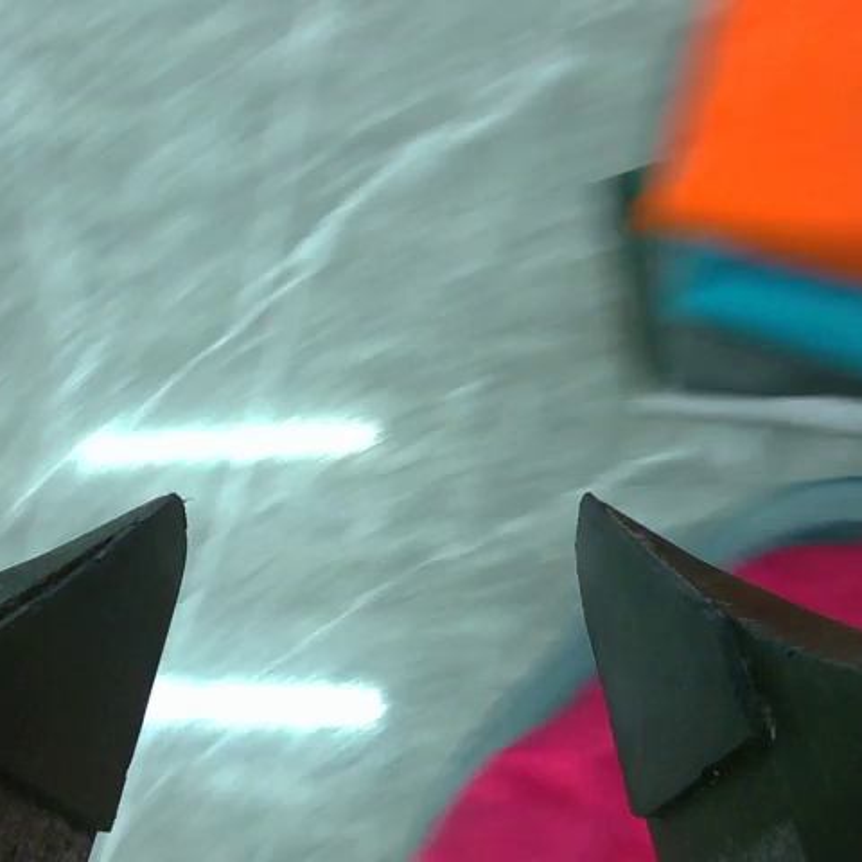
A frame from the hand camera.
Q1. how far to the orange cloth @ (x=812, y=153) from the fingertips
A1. about 17.6 cm

